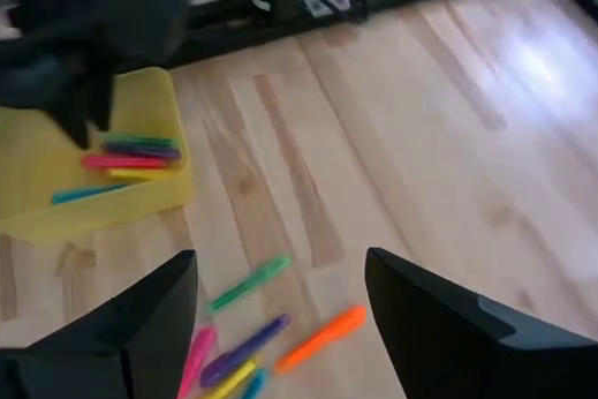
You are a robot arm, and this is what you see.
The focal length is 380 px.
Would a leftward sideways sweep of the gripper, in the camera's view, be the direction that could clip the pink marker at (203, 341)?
yes
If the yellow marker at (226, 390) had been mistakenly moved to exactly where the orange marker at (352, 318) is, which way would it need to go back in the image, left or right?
left
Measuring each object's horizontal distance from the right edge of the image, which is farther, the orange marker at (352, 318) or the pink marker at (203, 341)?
the pink marker
